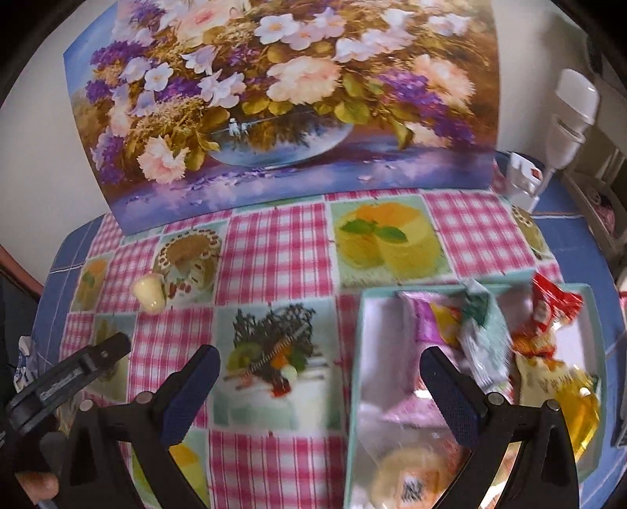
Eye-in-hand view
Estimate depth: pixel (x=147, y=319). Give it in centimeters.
It's 23.4 centimeters away.
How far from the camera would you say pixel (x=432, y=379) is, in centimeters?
Depth: 8.8 centimeters.
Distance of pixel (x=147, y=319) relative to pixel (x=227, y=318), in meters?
0.119 meters
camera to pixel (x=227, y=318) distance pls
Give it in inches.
About 8.7 inches.
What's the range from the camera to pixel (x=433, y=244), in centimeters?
About 23.0 centimeters from the camera.
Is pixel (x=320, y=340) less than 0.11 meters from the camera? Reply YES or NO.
NO
